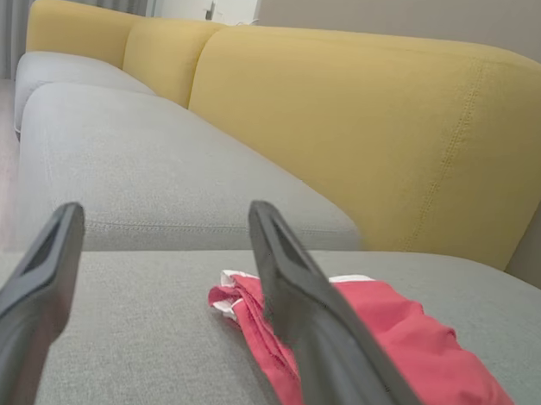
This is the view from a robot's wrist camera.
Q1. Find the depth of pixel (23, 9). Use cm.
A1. 277.9 centimetres.

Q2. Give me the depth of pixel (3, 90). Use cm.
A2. 247.7 centimetres.

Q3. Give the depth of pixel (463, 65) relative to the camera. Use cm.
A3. 77.0 centimetres.

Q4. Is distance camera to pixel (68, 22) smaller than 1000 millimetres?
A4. No.

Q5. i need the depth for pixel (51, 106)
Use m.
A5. 1.011 metres.

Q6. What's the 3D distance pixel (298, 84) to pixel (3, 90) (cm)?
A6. 235.5 centimetres.

